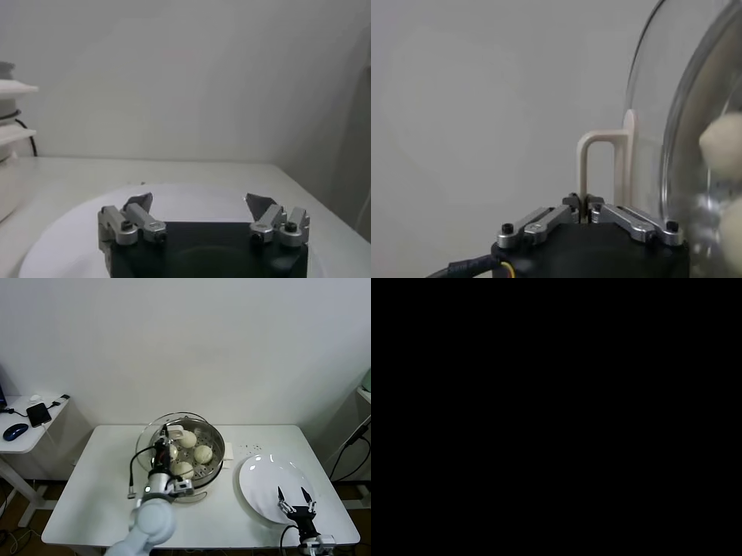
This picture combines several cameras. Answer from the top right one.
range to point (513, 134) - 547 millimeters
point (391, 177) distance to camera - 562 millimeters
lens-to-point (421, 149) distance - 553 millimeters
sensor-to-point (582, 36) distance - 517 millimeters
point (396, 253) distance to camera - 582 millimeters
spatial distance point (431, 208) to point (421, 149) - 136 millimeters
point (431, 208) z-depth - 568 millimeters
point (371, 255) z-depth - 583 millimeters
